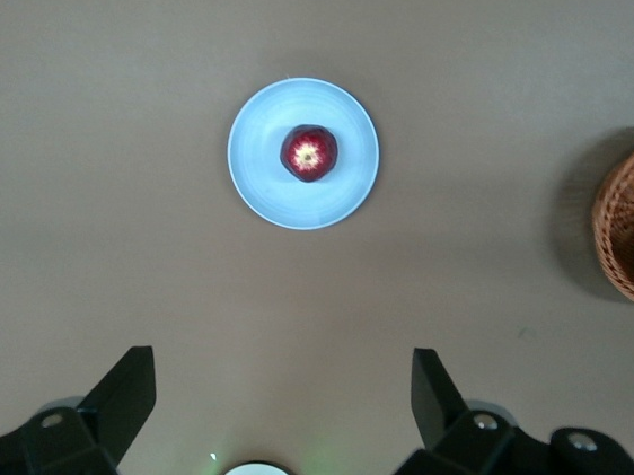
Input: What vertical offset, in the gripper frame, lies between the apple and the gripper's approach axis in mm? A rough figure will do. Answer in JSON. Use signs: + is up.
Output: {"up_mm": 96}
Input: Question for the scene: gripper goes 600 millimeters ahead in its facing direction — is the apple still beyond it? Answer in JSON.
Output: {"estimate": false}
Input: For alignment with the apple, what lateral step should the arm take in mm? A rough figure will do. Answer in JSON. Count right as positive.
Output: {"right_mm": 9}
